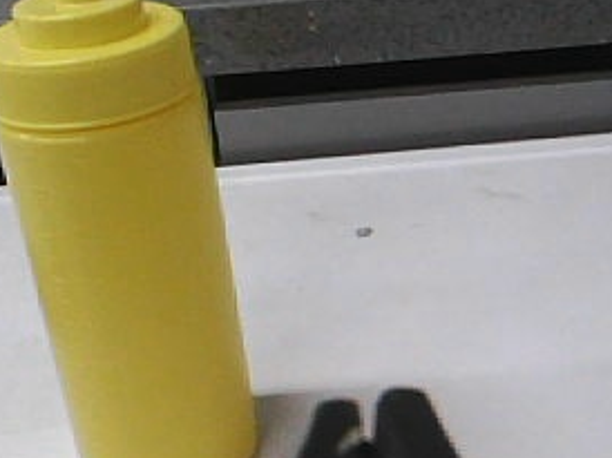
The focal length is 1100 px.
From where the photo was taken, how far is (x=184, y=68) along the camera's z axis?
1.069ft

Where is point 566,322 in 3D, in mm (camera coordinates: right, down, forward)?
(108, 39, 455)

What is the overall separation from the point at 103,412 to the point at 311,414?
9.0cm

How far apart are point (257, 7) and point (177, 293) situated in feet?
0.869

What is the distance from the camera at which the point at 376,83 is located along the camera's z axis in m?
0.618

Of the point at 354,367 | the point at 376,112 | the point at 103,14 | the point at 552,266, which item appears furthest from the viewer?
the point at 376,112

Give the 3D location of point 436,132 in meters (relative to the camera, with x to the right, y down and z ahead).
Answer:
(0.074, -0.054, 0.616)

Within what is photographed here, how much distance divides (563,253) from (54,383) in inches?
9.09

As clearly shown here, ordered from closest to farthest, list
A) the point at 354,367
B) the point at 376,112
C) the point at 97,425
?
1. the point at 97,425
2. the point at 354,367
3. the point at 376,112

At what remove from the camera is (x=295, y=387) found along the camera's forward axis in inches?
17.24

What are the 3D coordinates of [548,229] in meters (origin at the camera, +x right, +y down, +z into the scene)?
(0.116, 0.000, 0.523)

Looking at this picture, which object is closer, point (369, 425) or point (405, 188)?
point (369, 425)

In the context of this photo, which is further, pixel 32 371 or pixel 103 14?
pixel 32 371

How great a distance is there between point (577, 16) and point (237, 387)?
298 millimetres

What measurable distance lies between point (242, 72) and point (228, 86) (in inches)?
1.08

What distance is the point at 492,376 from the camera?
0.430 m

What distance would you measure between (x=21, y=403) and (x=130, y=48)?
0.635 ft

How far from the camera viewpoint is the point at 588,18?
567 millimetres

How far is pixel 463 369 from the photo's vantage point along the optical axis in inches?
17.12

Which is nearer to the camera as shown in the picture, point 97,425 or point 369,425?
point 369,425

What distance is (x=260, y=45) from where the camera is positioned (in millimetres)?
583

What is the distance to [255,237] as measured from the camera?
550 millimetres

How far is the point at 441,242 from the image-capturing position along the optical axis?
0.524 meters
